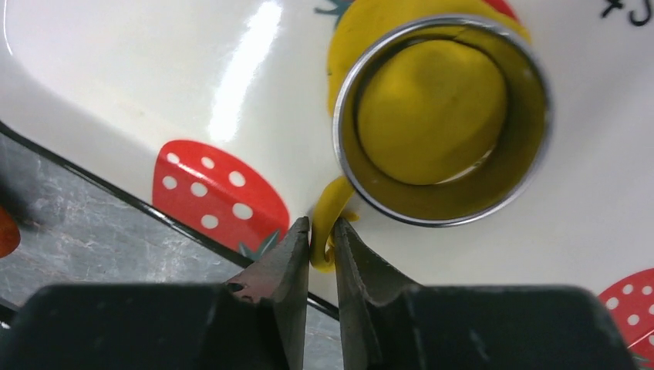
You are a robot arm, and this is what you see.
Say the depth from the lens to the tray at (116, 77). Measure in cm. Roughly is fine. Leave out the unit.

14

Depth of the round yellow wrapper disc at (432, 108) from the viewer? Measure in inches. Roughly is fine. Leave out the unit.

5

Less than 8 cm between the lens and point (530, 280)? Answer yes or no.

No

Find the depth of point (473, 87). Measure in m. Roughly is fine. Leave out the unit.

0.12

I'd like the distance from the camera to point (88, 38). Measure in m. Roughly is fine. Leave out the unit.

0.13

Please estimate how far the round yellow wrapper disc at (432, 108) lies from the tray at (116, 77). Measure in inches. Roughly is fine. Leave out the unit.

5

